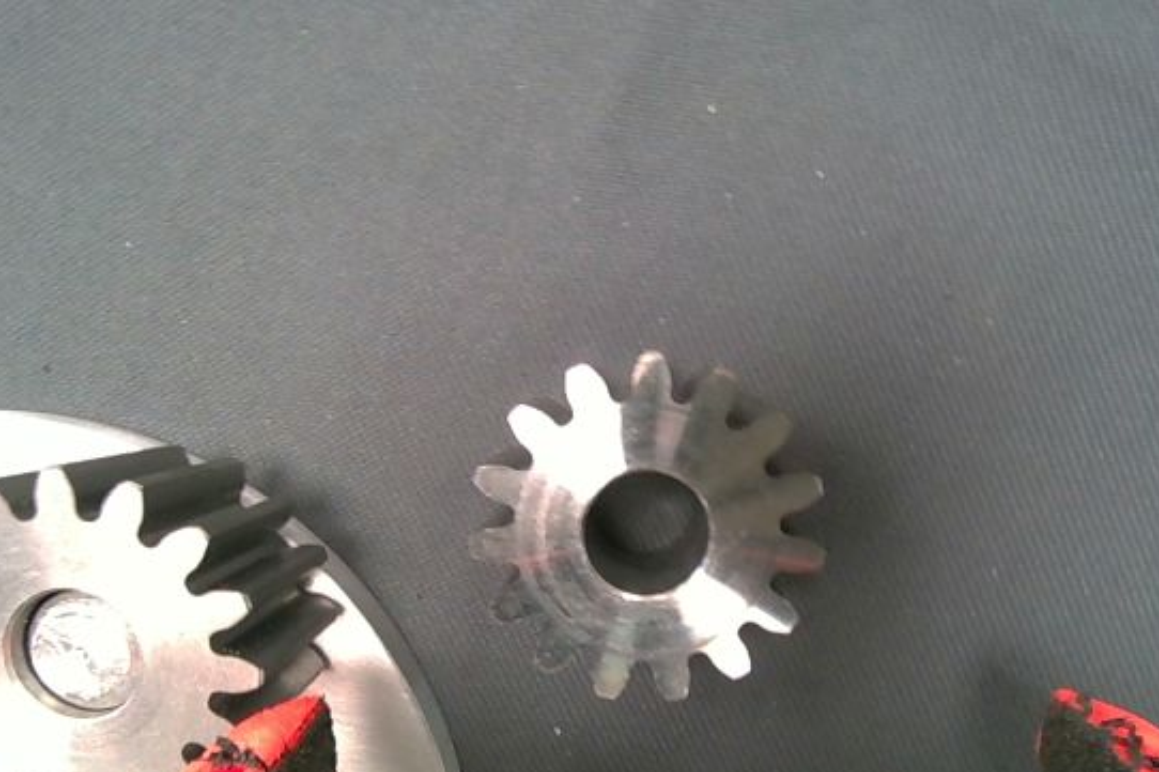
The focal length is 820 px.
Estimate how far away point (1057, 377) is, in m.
0.119
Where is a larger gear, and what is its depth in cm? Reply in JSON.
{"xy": [118, 597], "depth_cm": 9.2}
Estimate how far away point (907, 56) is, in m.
0.111
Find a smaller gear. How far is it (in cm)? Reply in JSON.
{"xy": [616, 604], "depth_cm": 10.0}
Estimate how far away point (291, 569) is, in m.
0.106
